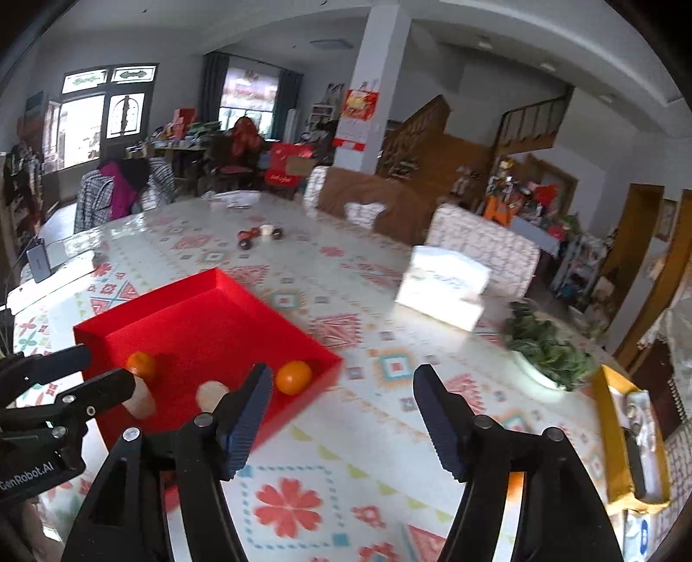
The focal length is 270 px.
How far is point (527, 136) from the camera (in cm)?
306.0
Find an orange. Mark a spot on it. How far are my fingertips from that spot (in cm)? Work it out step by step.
Where the fingertips would meet: at (344, 371), depth: about 12.9 cm
Orange: at (292, 379), depth: about 23.1 cm
Ahead = object depth - fingertip depth = 23.1 - 12.9 = 10.2 cm
Right of the fingertips: about -4.6 cm
Down from the fingertips: about 3.7 cm
Distance = sqrt(ahead^2 + right^2 + down^2) = sqrt(10.2^2 + (-4.6)^2 + 3.7^2) = 11.8 cm
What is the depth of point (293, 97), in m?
5.215
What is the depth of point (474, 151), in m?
3.384
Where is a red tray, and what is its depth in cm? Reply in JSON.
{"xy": [203, 327], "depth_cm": 29.5}
